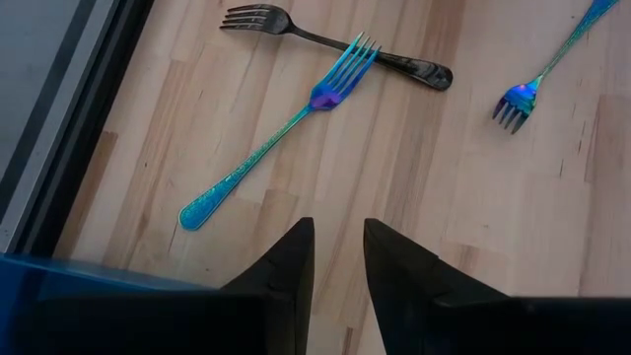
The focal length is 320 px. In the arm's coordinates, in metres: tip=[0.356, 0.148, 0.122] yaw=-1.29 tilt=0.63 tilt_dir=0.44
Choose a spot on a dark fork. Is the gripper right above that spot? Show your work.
Dark fork: pixel (335, 44)
Spot straight below the gripper: (353, 255)
Error right in the image ≈ -0.009 m
Error up in the image ≈ 0.170 m
Image right, in the arm's axes = (cos(yaw), sin(yaw)) = (cos(-1.29), sin(-1.29)) = (0.277, -0.961)
Image up, in the arm's axes = (-sin(yaw), cos(yaw)) = (0.961, 0.277)
Move = error right * image right + error up * image up = -0.009 * (0.277, -0.961) + 0.170 * (0.961, 0.277) = (0.161, 0.056) m
Target = tip + move = (0.356, 0.148) + (0.161, 0.056) = (0.517, 0.204) m
Length of the move = sqrt(0.161^2 + 0.056^2) = 0.170 m
Lined up (within 0.02 m)? 0.170 >= 0.02, so no
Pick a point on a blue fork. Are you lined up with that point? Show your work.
Blue fork: pixel (324, 97)
Spot straight below the gripper: (353, 255)
Error right in the image ≈ -0.019 m
Error up in the image ≈ 0.123 m
Image right, in the arm's axes = (cos(yaw), sin(yaw)) = (cos(-1.29), sin(-1.29)) = (0.277, -0.961)
Image up, in the arm's axes = (-sin(yaw), cos(yaw)) = (0.961, 0.277)
Move = error right * image right + error up * image up = -0.019 * (0.277, -0.961) + 0.123 * (0.961, 0.277) = (0.113, 0.052) m
Target = tip + move = (0.356, 0.148) + (0.113, 0.052) = (0.469, 0.200) m
Length of the move = sqrt(0.113^2 + 0.052^2) = 0.124 m
Lined up (within 0.02 m)? 0.124 >= 0.02, so no
